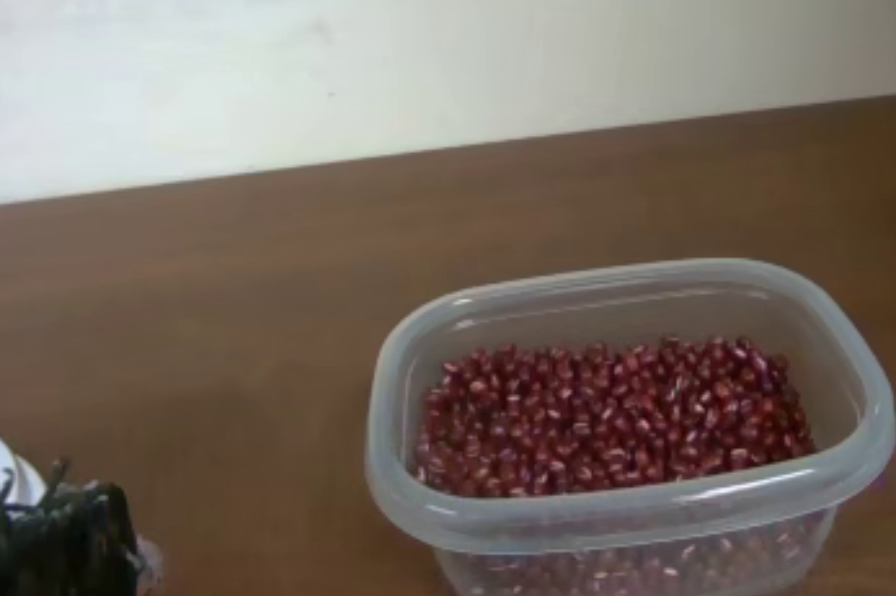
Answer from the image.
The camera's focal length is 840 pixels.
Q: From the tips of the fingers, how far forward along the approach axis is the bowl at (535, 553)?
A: 96 mm
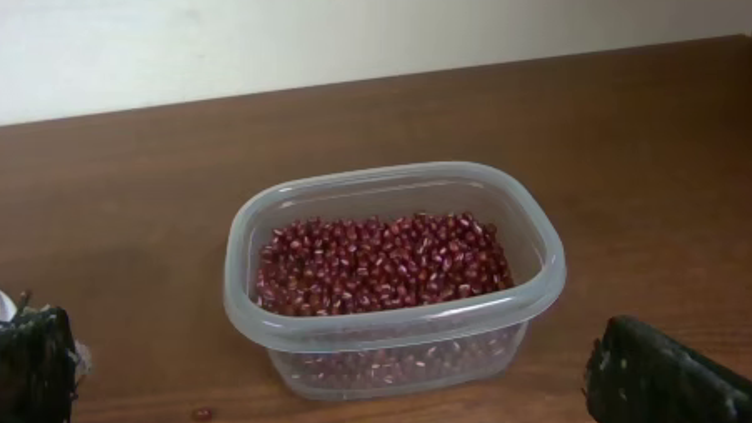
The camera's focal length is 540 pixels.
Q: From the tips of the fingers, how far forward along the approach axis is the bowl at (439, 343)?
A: 112 mm
